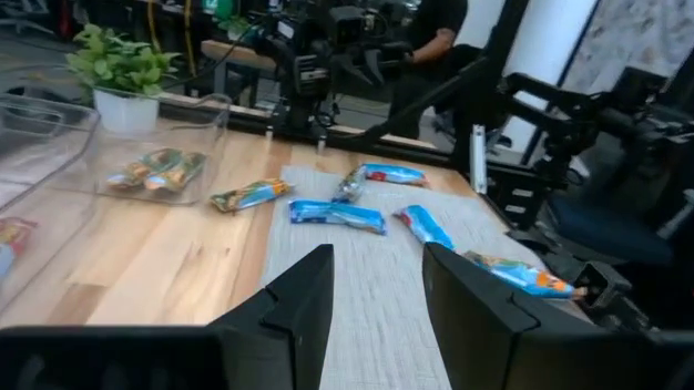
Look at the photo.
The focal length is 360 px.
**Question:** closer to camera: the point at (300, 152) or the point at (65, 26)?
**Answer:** the point at (300, 152)

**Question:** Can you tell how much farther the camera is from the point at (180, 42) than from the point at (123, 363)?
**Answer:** 4.371 m

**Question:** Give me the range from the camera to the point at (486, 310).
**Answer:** 0.066 m

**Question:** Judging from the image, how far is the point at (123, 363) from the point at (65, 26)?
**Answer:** 6.288 m

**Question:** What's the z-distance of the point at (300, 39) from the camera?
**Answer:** 0.627 m

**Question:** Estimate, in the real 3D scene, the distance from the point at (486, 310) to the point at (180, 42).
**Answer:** 5.172 m

